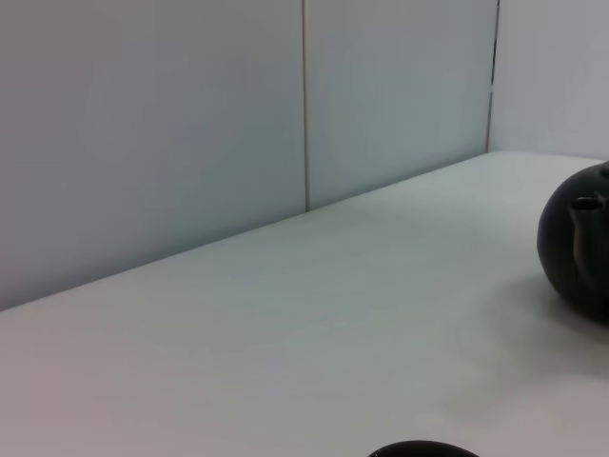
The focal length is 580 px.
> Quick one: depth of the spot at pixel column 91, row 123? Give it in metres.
~0.418 metres.
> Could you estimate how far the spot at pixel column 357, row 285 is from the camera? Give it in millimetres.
~417 millimetres.
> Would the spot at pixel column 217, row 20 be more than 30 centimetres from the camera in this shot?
Yes.
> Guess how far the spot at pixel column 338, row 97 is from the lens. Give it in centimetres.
~60.4 centimetres.
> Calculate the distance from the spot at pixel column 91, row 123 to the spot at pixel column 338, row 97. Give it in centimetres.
~27.3 centimetres.
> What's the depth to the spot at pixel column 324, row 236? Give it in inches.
~20.6 inches.
